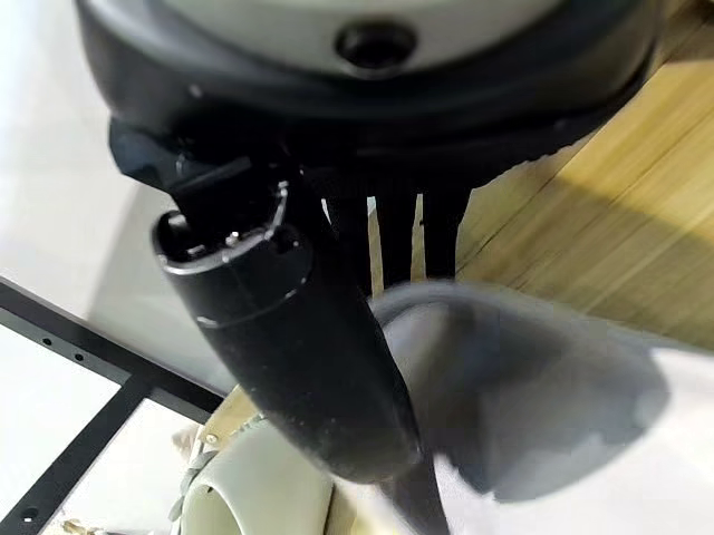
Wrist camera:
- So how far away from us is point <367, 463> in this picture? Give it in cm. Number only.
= 8.1
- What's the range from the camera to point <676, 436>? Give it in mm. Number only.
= 97
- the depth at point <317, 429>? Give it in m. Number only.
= 0.072
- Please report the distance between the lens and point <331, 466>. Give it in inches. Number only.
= 3.1
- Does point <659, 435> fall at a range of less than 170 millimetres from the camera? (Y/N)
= Y
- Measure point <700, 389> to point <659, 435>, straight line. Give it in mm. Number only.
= 17
